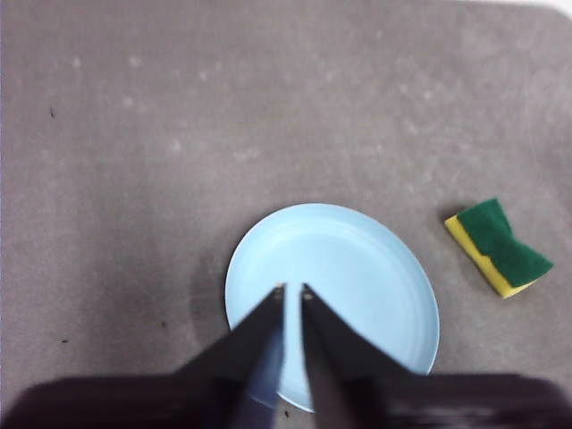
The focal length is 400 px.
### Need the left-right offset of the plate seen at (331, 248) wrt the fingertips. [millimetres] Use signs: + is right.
39

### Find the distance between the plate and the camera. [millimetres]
414

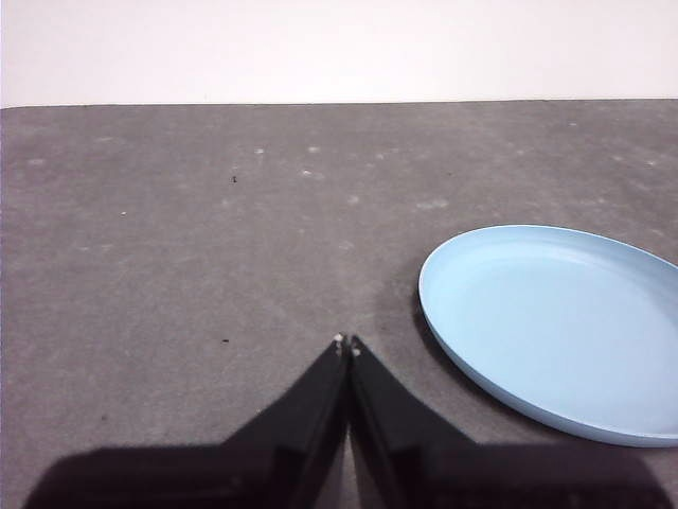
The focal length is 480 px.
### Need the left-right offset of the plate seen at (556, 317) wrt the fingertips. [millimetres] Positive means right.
140

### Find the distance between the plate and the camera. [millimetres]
323

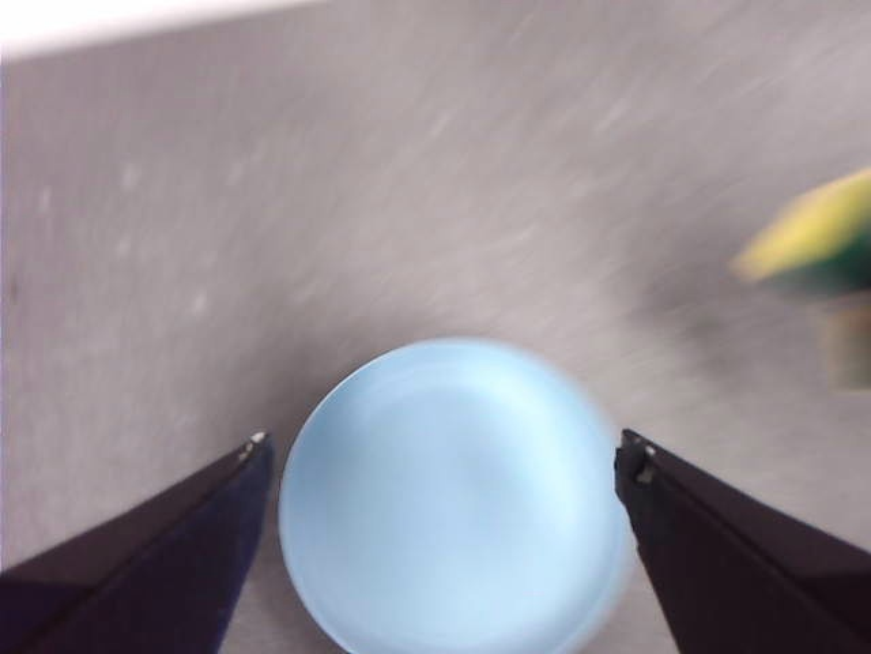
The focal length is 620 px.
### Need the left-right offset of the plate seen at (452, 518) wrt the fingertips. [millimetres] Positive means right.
4

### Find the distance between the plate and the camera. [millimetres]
370

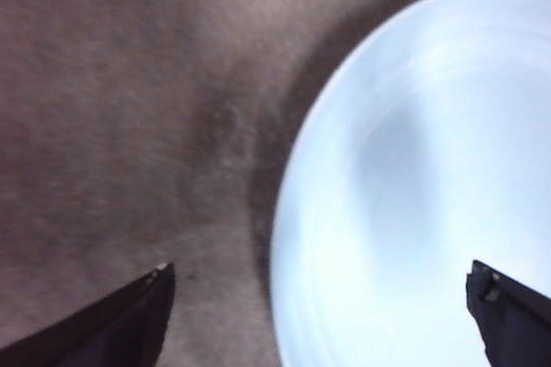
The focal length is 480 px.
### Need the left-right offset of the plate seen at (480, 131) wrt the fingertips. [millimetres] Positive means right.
62

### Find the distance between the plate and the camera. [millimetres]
188

